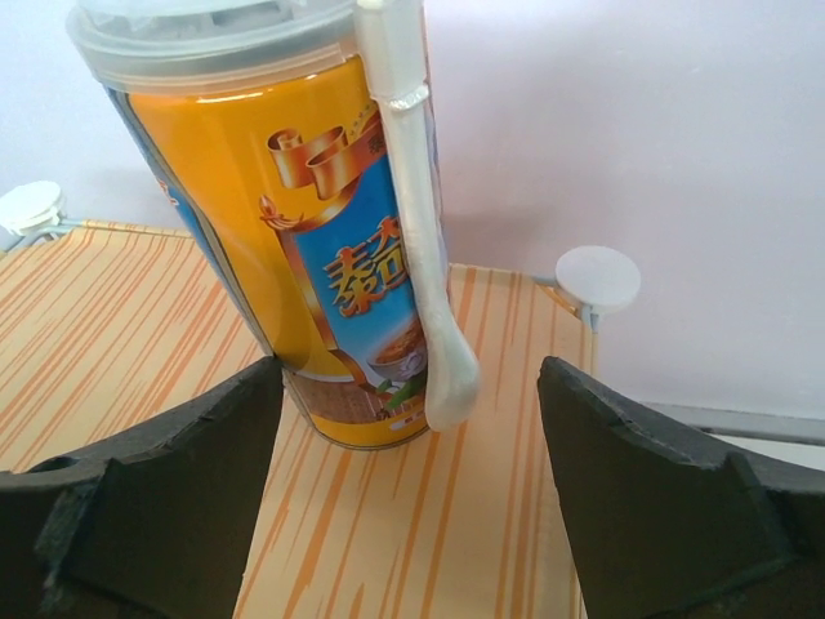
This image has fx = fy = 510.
(1) If a reach ended at the can at pixel (271, 164) instead of the white round knob at pixel (597, 276), which way must the arm go to fix it, left or right?
Solution: right
(2) Shove the can at pixel (271, 164) away from the white round knob at pixel (597, 276): does it go left or right in this picture?
Solution: left
(3) To bring the camera into contact with one of the can at pixel (271, 164) or the white round knob at pixel (597, 276), which needs more travel?
Solution: the white round knob
